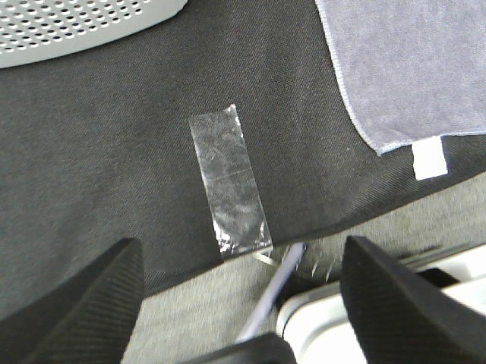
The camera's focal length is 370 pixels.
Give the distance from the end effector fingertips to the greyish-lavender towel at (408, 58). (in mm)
305
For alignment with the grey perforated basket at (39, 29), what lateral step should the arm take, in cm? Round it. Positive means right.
-16
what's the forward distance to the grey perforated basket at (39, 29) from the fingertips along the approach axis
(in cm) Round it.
22
